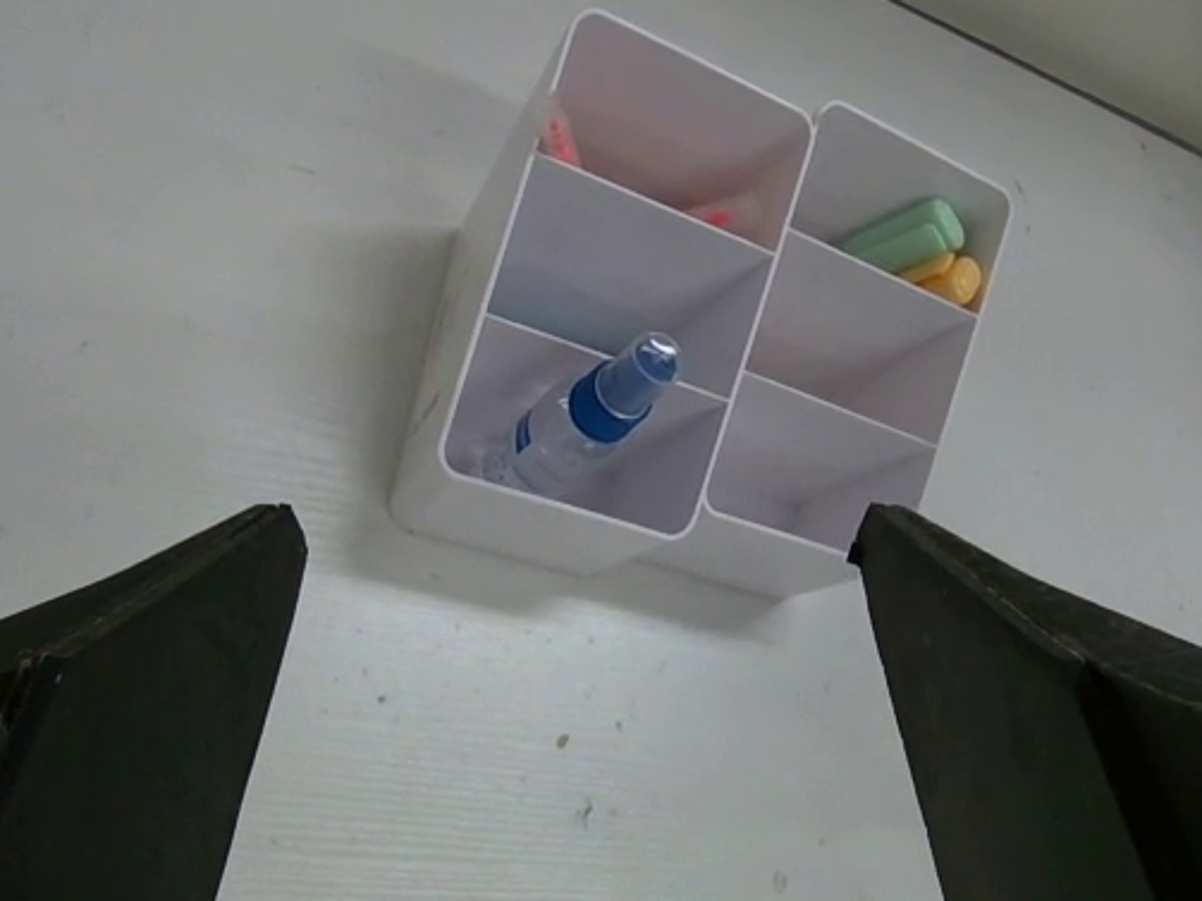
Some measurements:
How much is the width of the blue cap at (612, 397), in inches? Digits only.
0.7
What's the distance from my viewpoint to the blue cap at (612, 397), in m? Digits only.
0.278
